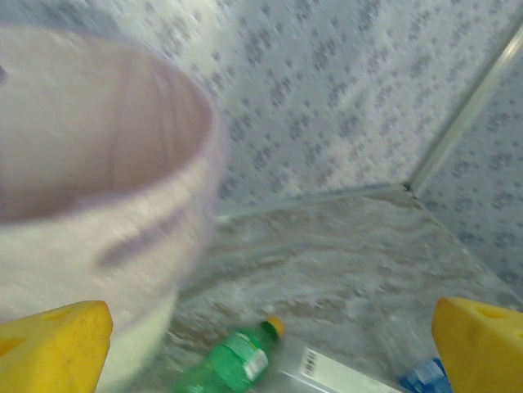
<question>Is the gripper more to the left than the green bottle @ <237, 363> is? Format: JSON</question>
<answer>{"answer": false}</answer>
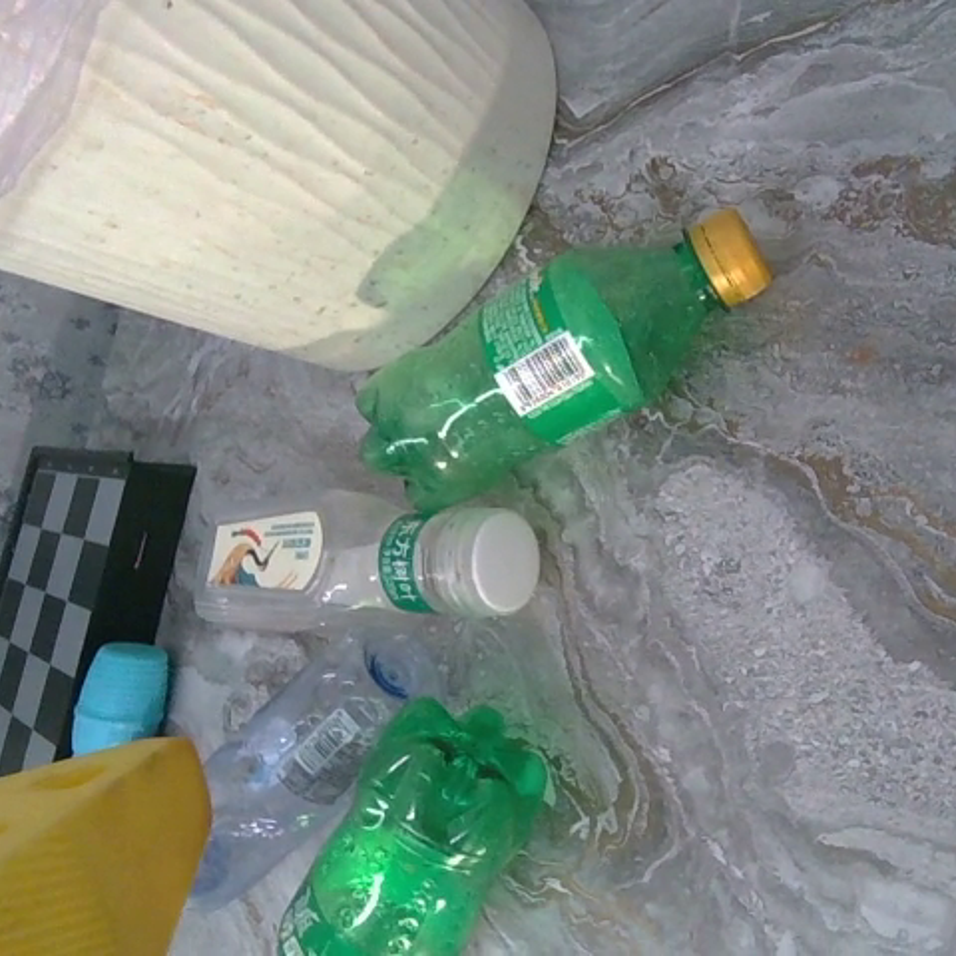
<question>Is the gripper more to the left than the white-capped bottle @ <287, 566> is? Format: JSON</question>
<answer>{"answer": false}</answer>
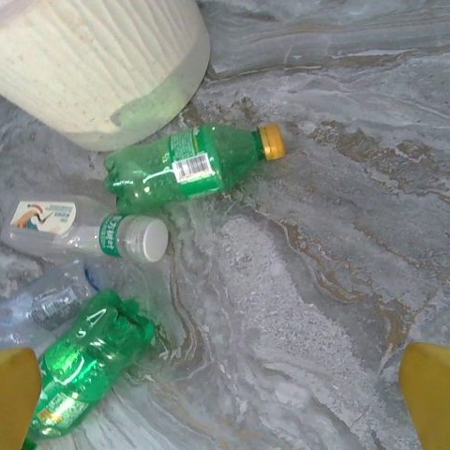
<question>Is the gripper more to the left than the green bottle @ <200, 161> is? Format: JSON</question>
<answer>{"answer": false}</answer>
